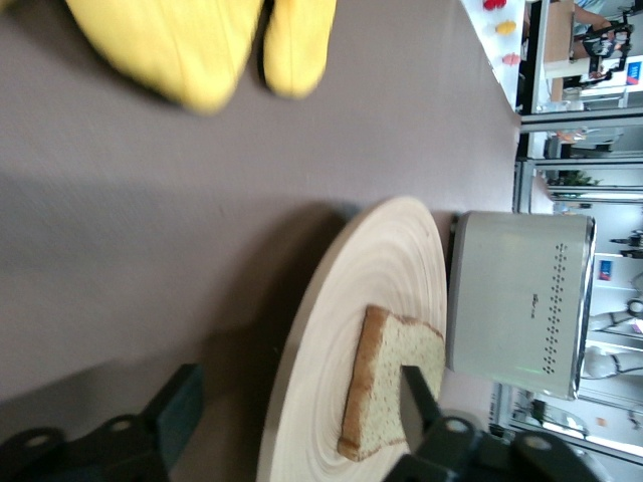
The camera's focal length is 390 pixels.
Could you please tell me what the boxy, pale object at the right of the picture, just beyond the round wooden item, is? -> A toaster
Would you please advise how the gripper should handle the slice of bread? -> Please grip it gently by its edges so that it is not crushed or torn.
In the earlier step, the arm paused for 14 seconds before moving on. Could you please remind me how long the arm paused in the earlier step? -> The arm paused for 14 seconds.
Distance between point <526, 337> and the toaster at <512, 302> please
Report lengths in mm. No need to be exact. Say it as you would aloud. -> fifty-one millimetres
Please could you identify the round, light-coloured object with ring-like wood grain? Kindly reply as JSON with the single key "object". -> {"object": "wooden plate"}
